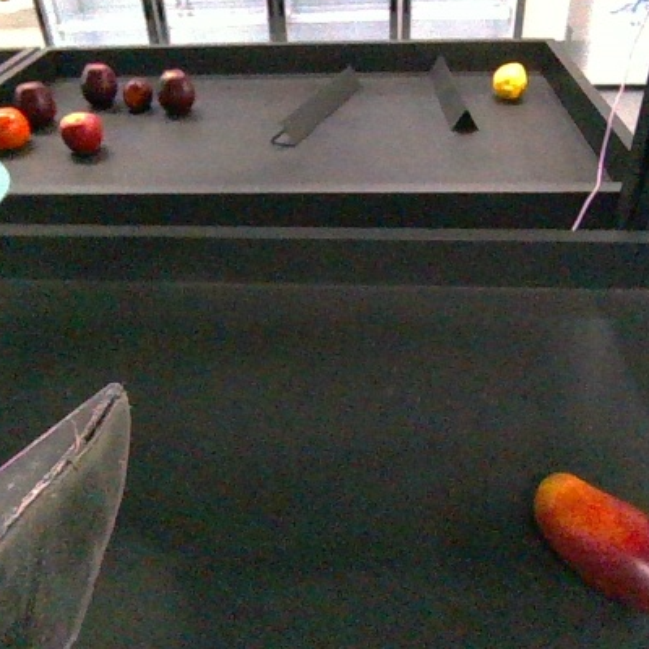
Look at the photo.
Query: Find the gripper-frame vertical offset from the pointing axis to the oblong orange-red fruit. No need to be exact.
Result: Down by 0.34 meters.
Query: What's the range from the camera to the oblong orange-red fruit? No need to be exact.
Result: 0.47 meters.
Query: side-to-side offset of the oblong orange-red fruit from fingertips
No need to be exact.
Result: Right by 0.19 meters.
